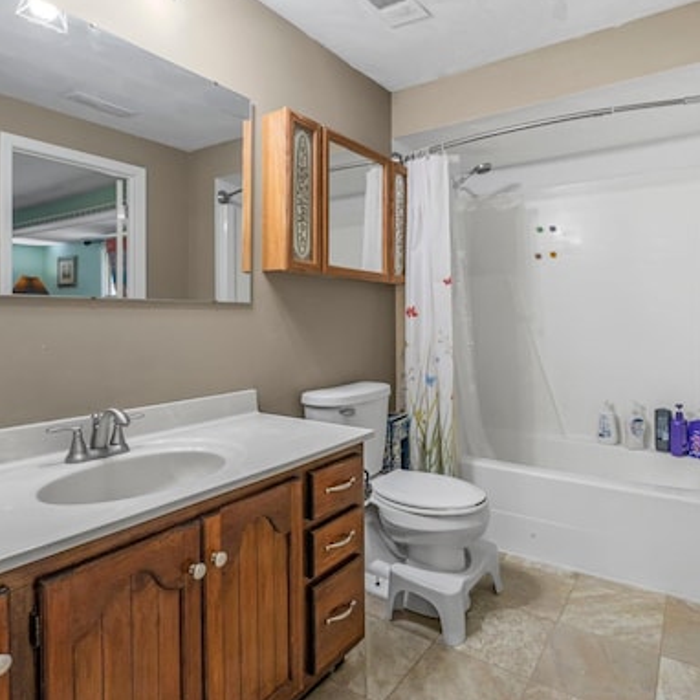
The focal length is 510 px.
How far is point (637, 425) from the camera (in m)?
2.764
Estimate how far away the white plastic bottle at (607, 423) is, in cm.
285.9
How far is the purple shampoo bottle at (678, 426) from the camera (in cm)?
258.5
